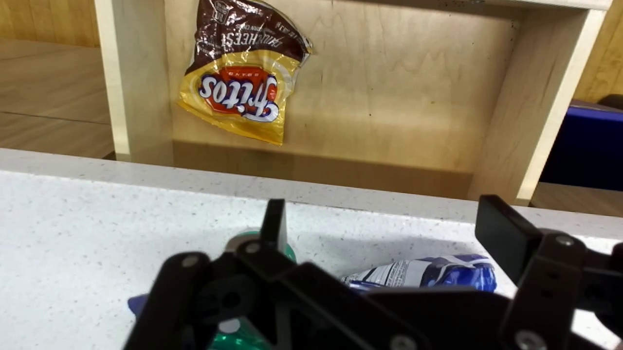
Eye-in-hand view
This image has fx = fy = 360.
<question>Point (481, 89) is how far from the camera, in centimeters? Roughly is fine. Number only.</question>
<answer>35</answer>
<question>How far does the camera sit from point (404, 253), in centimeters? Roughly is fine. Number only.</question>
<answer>27</answer>
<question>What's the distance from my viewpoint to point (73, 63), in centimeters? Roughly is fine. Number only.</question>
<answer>71</answer>
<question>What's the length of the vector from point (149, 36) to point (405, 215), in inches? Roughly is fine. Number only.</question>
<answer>11</answer>
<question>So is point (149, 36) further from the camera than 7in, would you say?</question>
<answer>Yep.</answer>
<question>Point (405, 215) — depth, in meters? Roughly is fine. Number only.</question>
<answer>0.26</answer>
